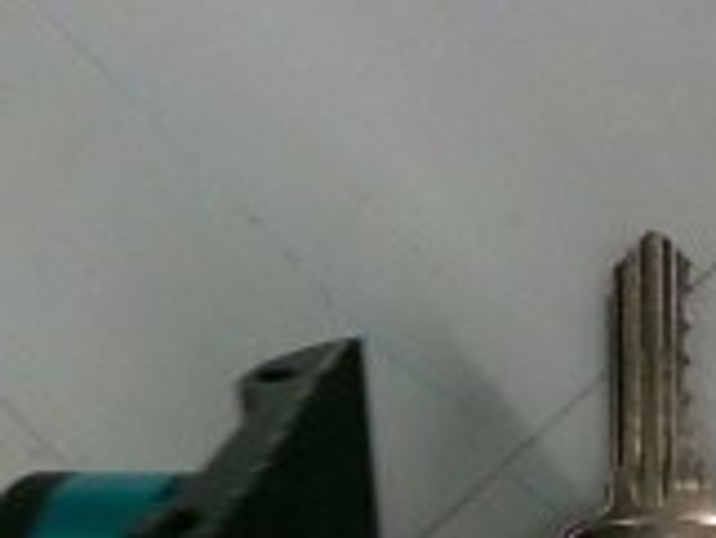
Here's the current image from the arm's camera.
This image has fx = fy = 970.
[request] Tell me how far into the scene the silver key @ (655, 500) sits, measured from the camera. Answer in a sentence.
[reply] The depth is 0.102 meters.
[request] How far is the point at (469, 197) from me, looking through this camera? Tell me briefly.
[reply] Somewhere near 0.121 meters.
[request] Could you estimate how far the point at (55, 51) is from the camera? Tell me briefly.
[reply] Looks like 0.140 meters.
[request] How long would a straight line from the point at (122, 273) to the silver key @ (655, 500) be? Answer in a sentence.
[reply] The distance is about 0.071 meters.
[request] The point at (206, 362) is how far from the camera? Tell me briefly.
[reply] 0.124 meters, roughly.
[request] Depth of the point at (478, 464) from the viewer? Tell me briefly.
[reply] Depth: 0.112 meters.
